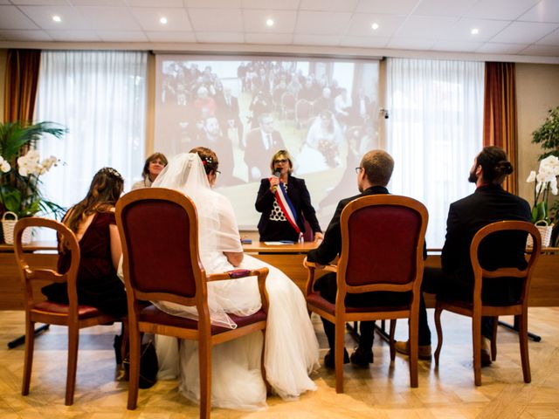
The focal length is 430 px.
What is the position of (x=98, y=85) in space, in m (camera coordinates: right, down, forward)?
(-2.47, -1.68, 5.87)

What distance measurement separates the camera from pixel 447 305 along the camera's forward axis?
250 cm

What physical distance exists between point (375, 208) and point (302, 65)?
4287mm

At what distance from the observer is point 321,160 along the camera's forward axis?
19.6 ft

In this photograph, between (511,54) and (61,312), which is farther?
(511,54)

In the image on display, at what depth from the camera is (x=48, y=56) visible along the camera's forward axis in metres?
5.84

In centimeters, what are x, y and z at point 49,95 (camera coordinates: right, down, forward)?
(-313, -155, 586)

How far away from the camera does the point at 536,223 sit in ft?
12.2

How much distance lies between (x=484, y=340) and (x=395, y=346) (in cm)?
56

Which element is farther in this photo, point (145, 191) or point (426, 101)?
point (426, 101)

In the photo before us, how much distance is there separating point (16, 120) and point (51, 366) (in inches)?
174

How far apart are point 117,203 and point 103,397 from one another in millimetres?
1021

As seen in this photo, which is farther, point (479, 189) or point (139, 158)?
point (139, 158)

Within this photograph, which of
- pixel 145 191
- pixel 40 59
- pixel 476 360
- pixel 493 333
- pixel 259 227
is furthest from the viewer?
pixel 40 59

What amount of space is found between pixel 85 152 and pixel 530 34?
5945 millimetres

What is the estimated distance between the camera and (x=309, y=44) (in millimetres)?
5758

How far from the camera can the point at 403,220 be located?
2.16 metres

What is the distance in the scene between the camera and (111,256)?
89.9 inches

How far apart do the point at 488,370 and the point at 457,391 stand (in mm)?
467

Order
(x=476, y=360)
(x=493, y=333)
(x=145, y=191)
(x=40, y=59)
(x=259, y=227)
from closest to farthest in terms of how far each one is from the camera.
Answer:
(x=145, y=191) < (x=476, y=360) < (x=493, y=333) < (x=259, y=227) < (x=40, y=59)

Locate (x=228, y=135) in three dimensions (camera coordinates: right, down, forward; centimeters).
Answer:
(-70, -101, 588)

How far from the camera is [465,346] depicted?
305 centimetres

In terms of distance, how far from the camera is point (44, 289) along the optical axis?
225 cm
